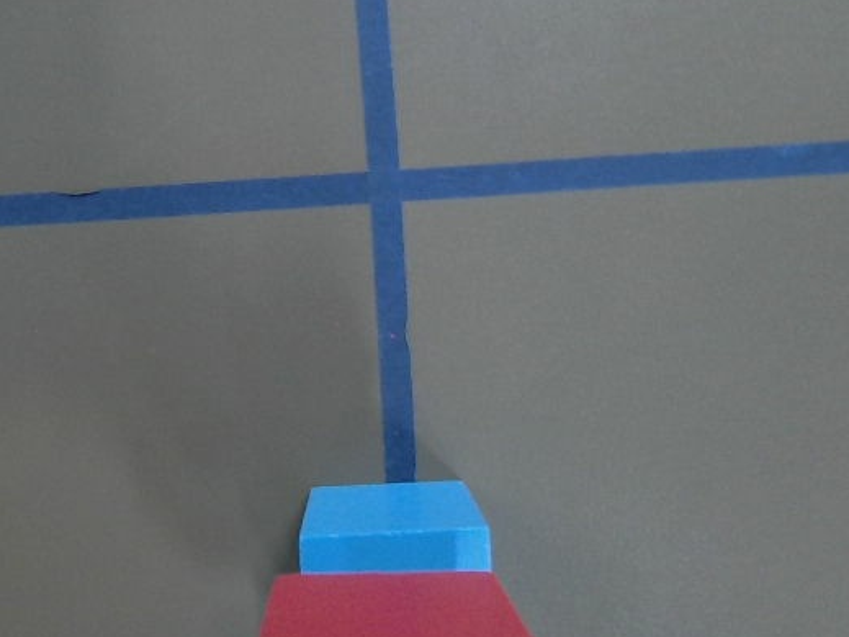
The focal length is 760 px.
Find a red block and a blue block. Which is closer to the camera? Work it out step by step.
Red block: at (439, 634), depth ≈ 13.8 cm
Blue block: at (427, 526), depth ≈ 19.2 cm
Depths: 13.8 < 19.2
Answer: red block
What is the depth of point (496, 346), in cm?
23.6
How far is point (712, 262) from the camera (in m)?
0.234
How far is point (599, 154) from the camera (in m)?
0.234
